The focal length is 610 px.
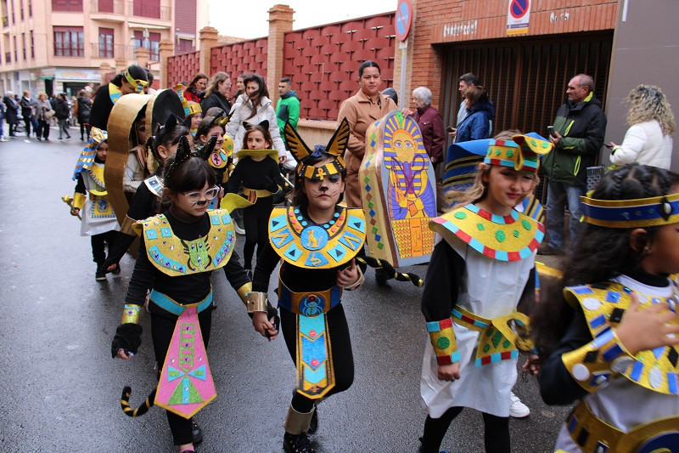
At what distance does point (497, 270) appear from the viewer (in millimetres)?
2643

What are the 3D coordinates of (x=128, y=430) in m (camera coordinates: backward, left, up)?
(-3.46, 1.20, -1.16)

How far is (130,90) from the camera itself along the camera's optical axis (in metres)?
6.59

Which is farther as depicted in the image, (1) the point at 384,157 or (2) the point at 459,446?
(1) the point at 384,157

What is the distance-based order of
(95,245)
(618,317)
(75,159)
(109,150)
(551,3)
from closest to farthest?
(618,317) → (109,150) → (95,245) → (551,3) → (75,159)

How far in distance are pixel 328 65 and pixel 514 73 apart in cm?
607

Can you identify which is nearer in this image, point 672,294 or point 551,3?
point 672,294

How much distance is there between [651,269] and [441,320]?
0.93m

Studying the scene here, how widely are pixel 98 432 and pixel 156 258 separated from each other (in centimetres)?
115

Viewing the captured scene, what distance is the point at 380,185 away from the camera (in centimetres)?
553

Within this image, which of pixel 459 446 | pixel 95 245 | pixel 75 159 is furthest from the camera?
pixel 75 159

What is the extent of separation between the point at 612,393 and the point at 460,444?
1568 mm

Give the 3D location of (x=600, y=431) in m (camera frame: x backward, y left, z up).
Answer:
(-1.87, -0.81, -0.63)

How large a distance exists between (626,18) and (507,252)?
6027 millimetres

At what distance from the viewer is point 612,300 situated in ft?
5.93

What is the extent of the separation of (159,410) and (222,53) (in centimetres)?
1937

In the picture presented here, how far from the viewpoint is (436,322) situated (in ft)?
8.51

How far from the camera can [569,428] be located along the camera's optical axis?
203cm

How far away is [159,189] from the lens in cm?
399

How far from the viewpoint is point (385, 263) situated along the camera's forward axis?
330 centimetres

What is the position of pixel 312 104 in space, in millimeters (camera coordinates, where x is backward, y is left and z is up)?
(-15695, 692, 3143)

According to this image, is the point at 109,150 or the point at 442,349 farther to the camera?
the point at 109,150

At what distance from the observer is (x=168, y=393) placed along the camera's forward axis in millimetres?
2967
